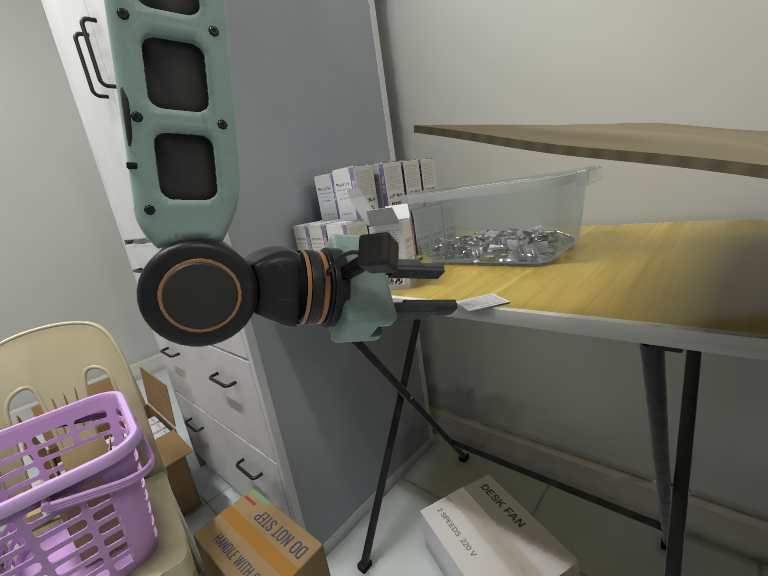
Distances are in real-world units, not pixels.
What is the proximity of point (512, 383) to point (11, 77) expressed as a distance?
2.47 m

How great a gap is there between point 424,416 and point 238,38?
0.91m

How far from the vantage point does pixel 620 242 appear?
0.57 m

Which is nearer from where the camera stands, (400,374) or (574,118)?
(574,118)

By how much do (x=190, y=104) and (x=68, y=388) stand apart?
2.624ft

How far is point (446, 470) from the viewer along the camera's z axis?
3.607 feet

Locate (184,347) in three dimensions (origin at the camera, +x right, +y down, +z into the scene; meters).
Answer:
(-0.537, 0.160, 0.984)

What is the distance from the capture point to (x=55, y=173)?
1.79m

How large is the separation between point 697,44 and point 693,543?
0.98 meters

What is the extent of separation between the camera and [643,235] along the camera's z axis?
0.59 meters

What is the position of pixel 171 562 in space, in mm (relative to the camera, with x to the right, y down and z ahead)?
(-341, 440, 587)

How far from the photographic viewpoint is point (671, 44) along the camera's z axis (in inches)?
24.22

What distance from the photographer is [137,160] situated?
21.8 centimetres

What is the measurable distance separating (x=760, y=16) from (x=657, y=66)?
0.414 ft

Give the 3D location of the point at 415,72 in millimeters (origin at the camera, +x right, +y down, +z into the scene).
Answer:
(81, -551, 936)

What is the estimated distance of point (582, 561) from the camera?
2.603ft

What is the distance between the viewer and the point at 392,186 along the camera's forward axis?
657 millimetres

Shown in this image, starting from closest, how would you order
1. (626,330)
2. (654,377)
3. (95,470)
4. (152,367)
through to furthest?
(626,330), (654,377), (95,470), (152,367)

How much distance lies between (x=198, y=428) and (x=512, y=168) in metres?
1.17

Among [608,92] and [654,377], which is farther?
[608,92]

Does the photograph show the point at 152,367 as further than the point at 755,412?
Yes

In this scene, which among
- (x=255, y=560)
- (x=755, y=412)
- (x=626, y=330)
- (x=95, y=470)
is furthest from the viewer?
(x=755, y=412)

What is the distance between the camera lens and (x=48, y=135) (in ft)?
5.79
